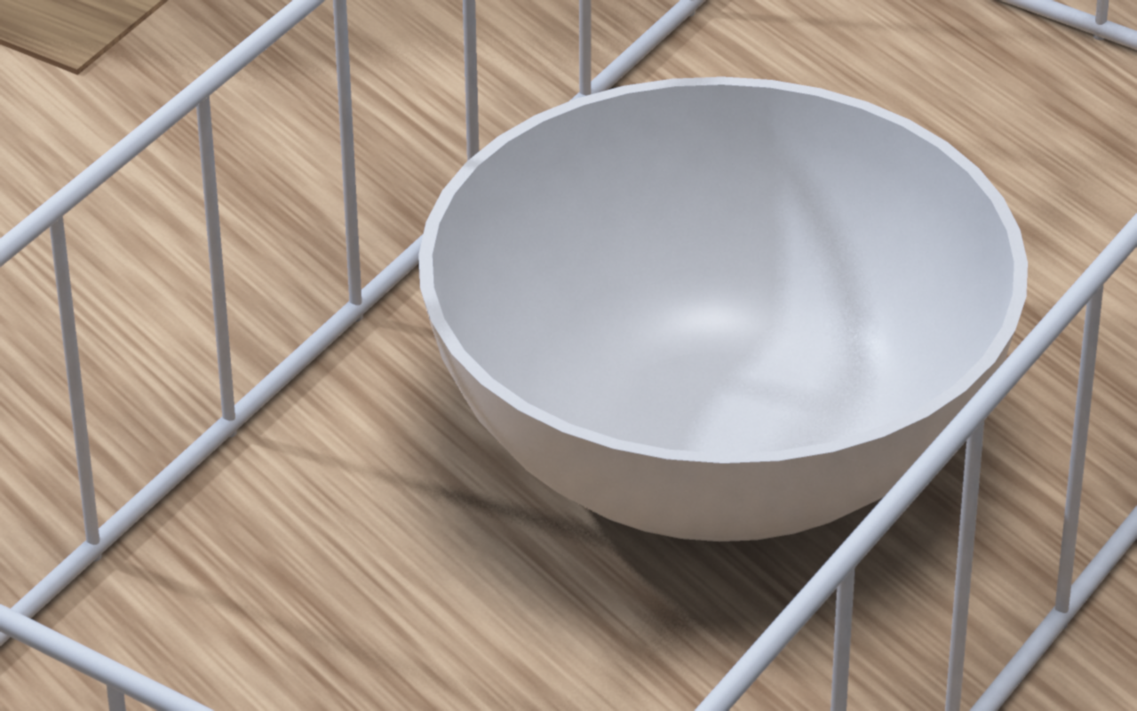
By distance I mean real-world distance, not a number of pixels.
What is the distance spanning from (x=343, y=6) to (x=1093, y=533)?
20.7cm

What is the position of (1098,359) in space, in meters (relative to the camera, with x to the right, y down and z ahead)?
(0.126, 0.001, 0.932)

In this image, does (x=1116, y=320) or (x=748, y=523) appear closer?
(x=748, y=523)

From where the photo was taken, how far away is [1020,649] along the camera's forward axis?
0.852 meters

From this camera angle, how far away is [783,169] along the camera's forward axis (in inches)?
36.67

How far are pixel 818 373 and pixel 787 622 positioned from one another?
0.207m

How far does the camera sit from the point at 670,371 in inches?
36.34

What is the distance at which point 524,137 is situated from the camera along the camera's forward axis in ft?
2.991

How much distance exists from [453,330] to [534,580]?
5.9 cm

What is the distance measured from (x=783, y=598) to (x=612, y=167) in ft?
0.394

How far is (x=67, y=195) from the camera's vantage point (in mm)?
817

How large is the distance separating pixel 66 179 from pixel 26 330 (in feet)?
0.193

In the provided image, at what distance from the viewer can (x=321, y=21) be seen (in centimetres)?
103.7

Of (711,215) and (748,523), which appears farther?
(711,215)

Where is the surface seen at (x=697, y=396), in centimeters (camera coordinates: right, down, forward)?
(3.0, 1.0, 91.6)

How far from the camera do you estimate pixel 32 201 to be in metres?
0.980

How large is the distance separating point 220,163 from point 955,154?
0.647ft

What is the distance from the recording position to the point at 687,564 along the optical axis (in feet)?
2.884

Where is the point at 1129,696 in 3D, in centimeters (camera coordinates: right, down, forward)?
(12.1, 7.4, 84.7)

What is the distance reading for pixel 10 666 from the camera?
2.809ft
